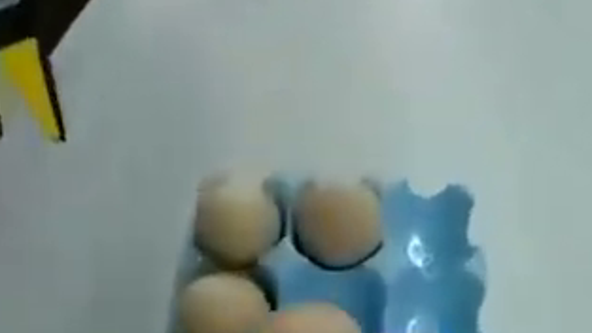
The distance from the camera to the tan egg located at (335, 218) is 17.6 centimeters.
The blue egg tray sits 17.7 centimeters from the camera.
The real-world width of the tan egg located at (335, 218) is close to 4.0 centimeters.
